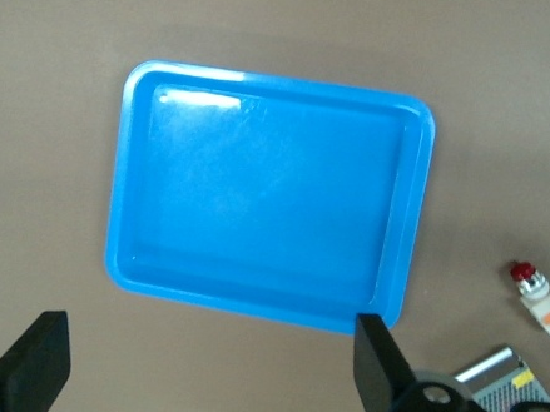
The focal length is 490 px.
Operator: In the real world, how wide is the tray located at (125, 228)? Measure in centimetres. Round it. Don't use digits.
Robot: Thirty-three centimetres
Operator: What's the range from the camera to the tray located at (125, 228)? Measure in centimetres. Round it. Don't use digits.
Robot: Fifty-six centimetres
